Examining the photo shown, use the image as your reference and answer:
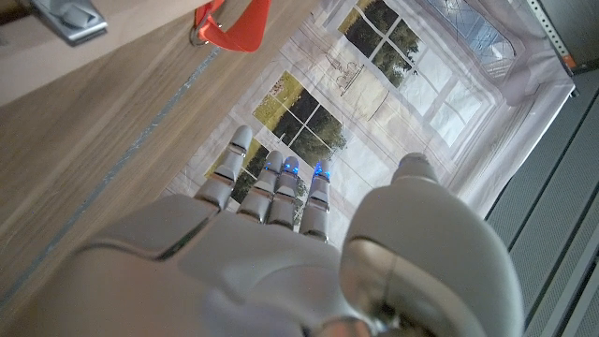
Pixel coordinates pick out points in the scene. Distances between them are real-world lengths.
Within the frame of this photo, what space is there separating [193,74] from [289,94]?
1.061 ft

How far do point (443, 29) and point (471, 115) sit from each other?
0.882 ft

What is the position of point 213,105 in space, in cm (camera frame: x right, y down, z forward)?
(-17.9, -13.1, 41.7)

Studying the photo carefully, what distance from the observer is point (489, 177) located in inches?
28.12

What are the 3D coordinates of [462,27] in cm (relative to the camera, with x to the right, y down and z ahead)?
(51.2, -44.0, 66.8)

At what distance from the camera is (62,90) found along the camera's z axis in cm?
14.8

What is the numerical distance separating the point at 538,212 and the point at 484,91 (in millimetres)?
879

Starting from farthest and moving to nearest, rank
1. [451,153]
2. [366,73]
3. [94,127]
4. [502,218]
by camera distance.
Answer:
[502,218] → [451,153] → [366,73] → [94,127]

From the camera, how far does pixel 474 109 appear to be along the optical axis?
68.4cm

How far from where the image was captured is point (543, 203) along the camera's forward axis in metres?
1.10

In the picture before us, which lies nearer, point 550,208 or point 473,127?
point 473,127

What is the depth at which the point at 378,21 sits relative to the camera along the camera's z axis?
0.62 metres

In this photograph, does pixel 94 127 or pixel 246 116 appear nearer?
pixel 94 127

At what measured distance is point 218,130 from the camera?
535 millimetres

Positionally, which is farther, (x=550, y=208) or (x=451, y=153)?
(x=550, y=208)

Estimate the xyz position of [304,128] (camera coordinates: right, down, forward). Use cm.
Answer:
(0.4, -12.2, 58.3)

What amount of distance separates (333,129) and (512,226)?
3.872ft

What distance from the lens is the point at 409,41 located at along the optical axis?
2.086 feet

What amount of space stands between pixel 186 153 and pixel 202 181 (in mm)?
83

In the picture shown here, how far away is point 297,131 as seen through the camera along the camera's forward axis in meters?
0.58

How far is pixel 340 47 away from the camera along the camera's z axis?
598 mm

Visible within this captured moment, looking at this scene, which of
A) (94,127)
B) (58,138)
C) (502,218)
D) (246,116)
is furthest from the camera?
(502,218)

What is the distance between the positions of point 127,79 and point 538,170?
1661 mm
